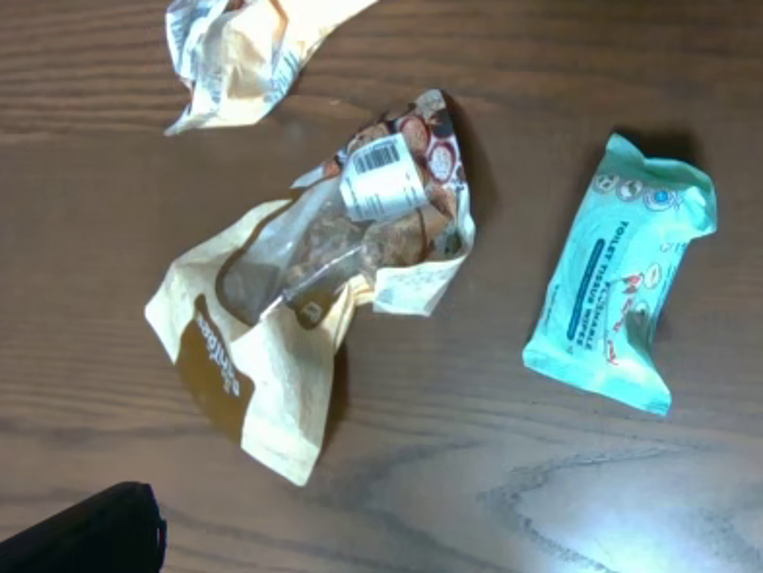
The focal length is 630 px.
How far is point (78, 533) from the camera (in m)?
0.072
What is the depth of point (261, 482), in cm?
37.9
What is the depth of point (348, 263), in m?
0.318
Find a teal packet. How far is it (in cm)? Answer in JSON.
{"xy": [651, 201], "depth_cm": 28.0}
